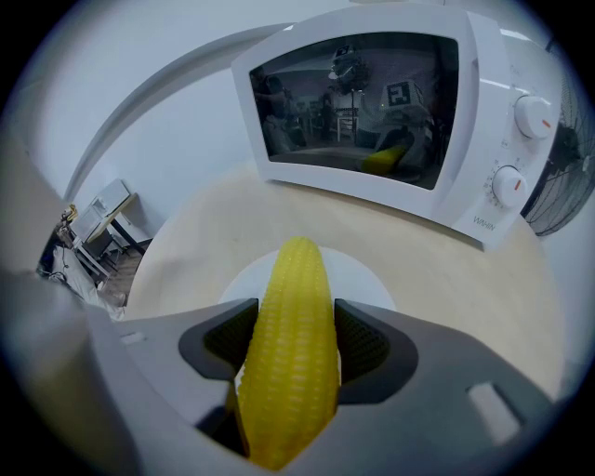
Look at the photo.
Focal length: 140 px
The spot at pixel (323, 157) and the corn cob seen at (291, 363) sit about 232 millimetres from each other.
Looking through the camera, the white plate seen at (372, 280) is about 119 millimetres away.
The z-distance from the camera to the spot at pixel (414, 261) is 132 millimetres.
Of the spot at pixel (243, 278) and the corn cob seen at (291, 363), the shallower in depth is the corn cob seen at (291, 363).
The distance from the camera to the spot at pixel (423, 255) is 134 millimetres.
